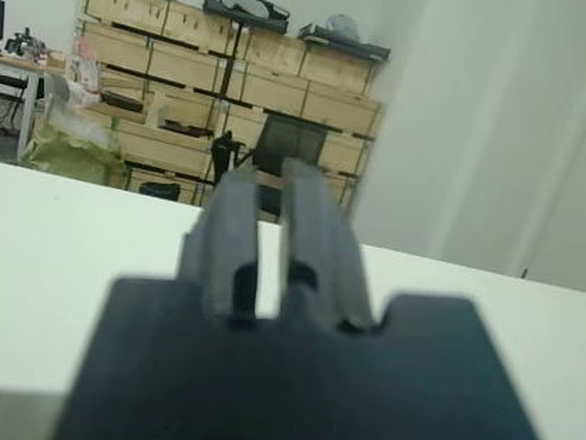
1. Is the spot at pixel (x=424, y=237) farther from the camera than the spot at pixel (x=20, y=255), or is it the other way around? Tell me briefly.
The spot at pixel (x=424, y=237), I'd say.
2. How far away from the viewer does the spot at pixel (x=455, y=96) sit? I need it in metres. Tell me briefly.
Approximately 2.75 m.
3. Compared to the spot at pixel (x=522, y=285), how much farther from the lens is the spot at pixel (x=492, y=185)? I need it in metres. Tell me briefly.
2.04 m.
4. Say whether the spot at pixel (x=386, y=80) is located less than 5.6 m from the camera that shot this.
Yes
